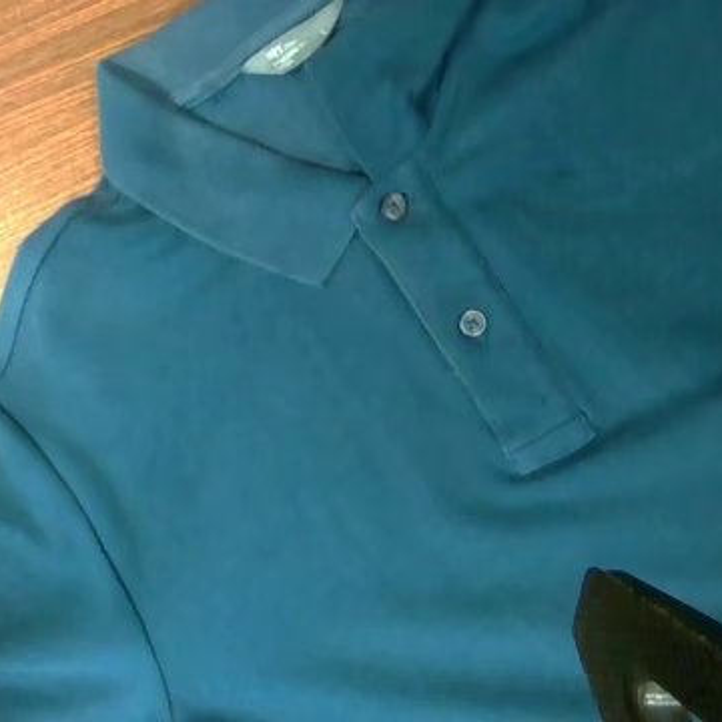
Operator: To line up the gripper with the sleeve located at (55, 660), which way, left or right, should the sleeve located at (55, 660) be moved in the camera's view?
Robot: right
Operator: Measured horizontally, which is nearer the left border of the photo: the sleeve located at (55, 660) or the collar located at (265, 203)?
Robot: the sleeve
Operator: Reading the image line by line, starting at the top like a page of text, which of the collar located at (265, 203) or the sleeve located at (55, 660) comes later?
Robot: the sleeve
